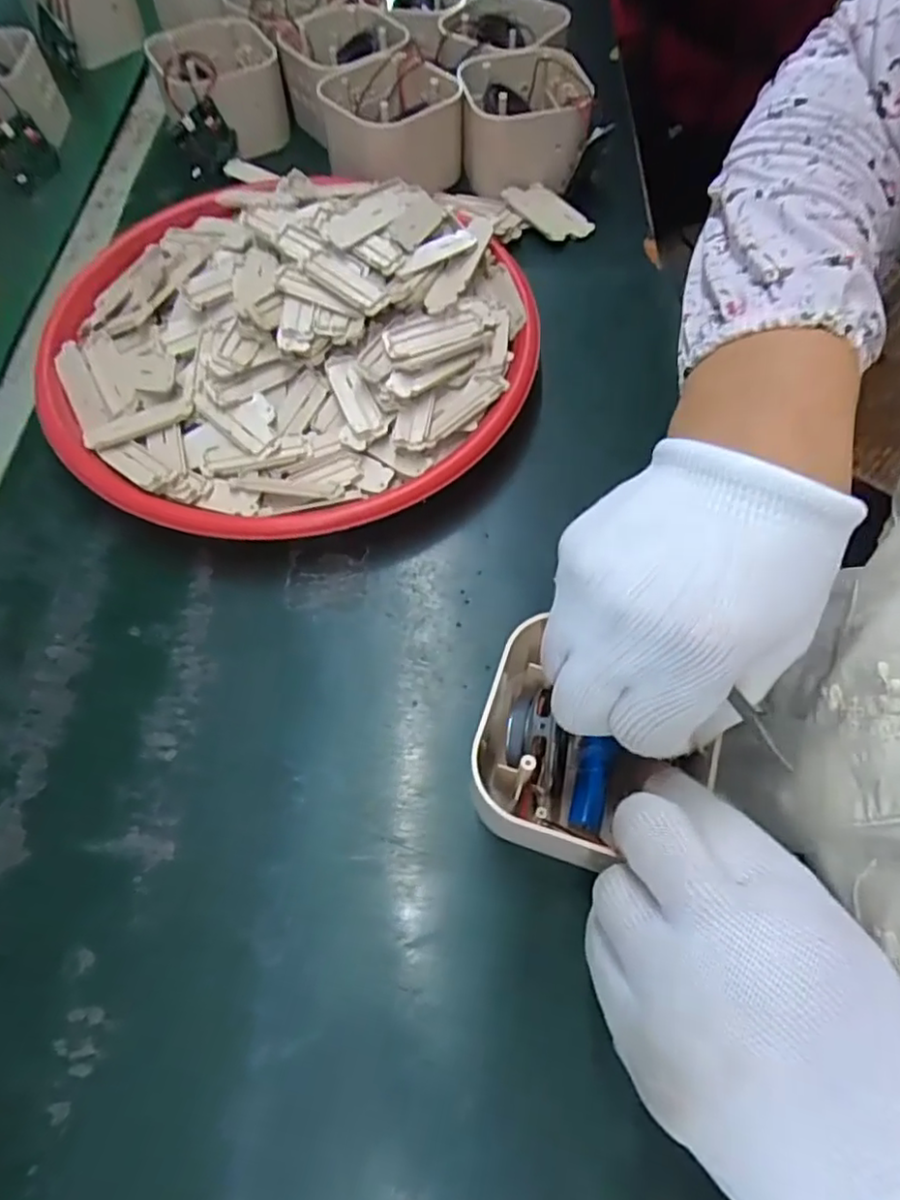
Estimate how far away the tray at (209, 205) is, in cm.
39.4
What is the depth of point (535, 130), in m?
0.458
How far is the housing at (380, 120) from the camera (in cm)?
48.1
